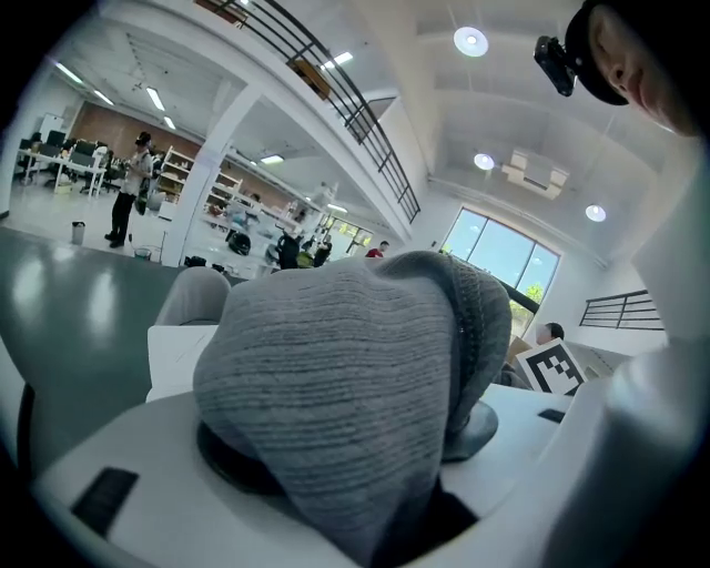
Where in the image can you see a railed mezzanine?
(345, 104)

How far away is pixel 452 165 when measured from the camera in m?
4.262

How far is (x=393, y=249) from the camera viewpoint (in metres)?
5.320

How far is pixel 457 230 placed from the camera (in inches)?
182.69

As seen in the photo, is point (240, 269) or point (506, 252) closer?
point (240, 269)

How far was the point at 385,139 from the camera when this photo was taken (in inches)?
113.20

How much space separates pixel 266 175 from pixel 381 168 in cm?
246.8

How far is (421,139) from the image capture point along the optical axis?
3544 millimetres

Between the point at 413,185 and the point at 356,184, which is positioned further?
the point at 413,185

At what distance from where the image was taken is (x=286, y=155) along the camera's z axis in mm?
3146

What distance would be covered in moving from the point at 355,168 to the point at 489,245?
14.456ft

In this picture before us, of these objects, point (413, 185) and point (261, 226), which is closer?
point (261, 226)

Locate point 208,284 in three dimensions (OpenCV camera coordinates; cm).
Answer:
(-70.7, -0.5, 66.8)

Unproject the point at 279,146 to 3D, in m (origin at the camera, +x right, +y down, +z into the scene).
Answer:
(-1.675, -3.129, 2.962)

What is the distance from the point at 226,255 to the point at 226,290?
1910 millimetres

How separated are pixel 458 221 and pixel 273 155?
5.506 meters

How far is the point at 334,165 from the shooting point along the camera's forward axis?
2.551 meters

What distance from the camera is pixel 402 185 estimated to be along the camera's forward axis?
4.051 m
